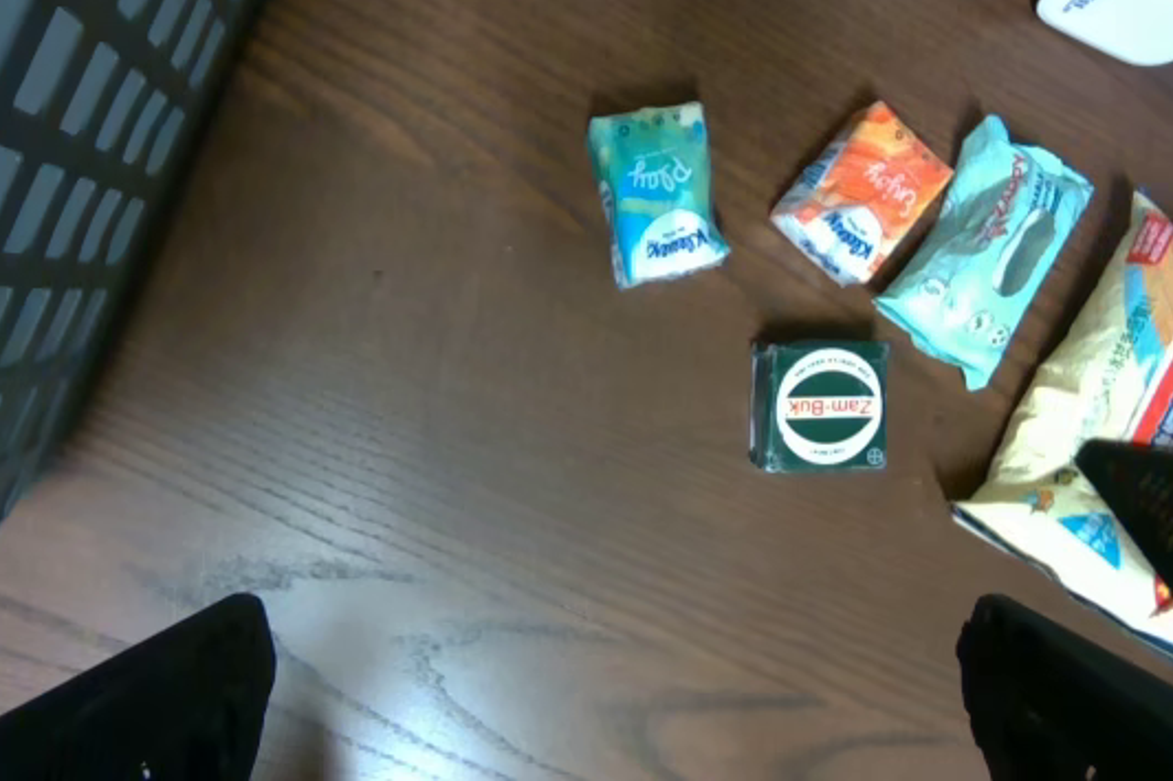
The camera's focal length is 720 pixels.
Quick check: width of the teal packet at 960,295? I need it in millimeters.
55

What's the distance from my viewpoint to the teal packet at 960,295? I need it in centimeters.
34.0

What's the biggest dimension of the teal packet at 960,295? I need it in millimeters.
114

